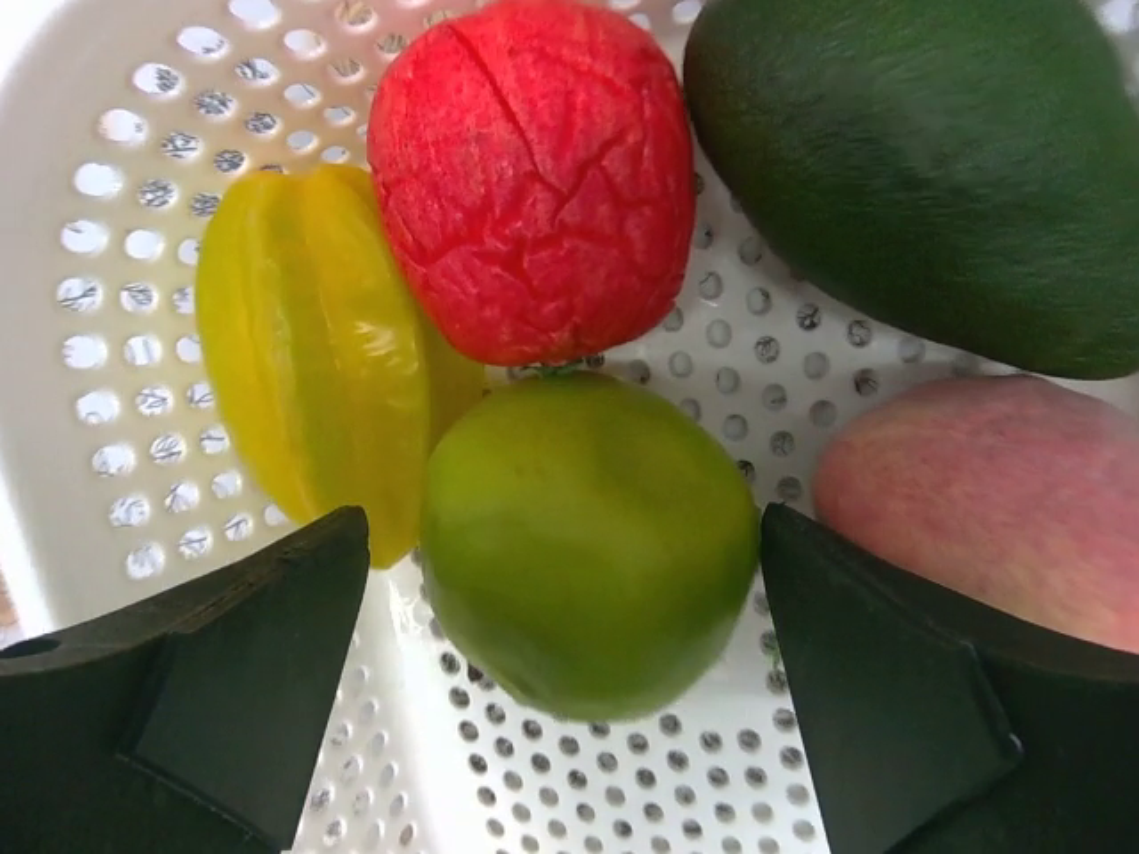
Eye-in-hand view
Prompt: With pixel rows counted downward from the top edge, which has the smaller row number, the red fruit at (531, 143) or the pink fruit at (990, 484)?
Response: the red fruit

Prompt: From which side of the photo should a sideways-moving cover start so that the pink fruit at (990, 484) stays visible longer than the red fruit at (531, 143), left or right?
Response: left

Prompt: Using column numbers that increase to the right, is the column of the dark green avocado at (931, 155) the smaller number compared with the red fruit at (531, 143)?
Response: no

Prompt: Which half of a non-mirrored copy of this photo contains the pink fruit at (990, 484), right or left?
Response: right

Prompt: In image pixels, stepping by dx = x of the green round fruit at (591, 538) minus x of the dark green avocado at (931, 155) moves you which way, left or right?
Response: left

